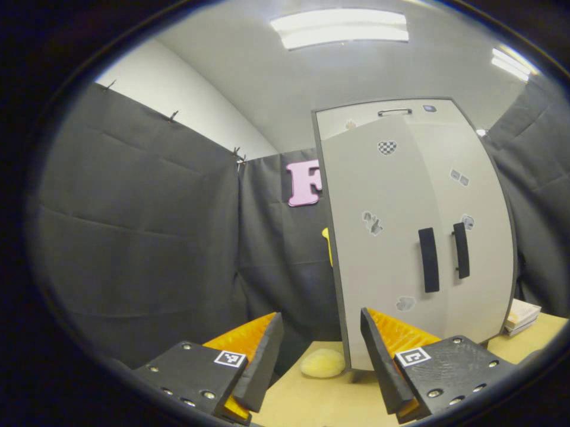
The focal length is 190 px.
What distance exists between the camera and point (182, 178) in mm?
919

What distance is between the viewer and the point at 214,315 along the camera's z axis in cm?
80.2

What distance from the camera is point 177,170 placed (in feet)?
2.948

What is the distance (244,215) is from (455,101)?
1346 mm

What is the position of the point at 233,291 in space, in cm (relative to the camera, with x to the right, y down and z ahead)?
(-31.5, 49.9, 98.1)

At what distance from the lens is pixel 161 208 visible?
0.767 metres

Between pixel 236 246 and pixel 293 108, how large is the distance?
245.1 centimetres

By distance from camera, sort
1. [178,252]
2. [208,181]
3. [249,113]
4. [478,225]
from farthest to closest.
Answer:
[249,113] > [208,181] > [178,252] > [478,225]

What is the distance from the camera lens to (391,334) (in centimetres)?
8.2

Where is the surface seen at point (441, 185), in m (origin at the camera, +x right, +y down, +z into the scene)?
(0.373, -0.082, 0.340)

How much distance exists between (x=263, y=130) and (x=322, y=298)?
9.940 feet

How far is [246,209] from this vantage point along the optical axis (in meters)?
1.246

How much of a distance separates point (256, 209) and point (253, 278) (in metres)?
0.495

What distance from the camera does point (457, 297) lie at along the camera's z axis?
257mm

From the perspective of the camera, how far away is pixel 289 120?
2732 mm

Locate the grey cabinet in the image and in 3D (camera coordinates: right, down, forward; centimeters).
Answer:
(415, 237), at (28.1, 6.0, 34.0)

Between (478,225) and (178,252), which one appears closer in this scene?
(478,225)

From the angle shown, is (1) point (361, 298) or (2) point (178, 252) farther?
(2) point (178, 252)
